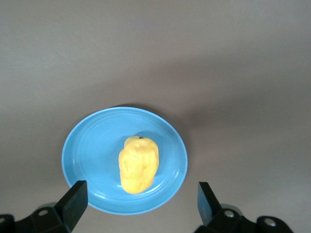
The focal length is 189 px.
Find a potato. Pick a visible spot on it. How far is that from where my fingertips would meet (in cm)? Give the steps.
Where the fingertips would meet: pixel (144, 185), depth ≈ 16.4 cm
Potato: pixel (139, 164), depth ≈ 26.5 cm
Ahead = object depth - fingertip depth = 26.5 - 16.4 = 10.1 cm
Right of the fingertips ≈ -1.3 cm
Down from the fingertips ≈ 0.7 cm
Straight-line distance = sqrt(ahead^2 + right^2 + down^2) = sqrt(10.1^2 + (-1.3)^2 + 0.7^2) = 10.2 cm
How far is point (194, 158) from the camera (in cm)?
32.7
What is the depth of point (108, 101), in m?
0.289
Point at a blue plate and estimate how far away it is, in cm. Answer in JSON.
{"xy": [83, 145], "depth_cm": 30.1}
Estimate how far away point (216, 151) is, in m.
0.324
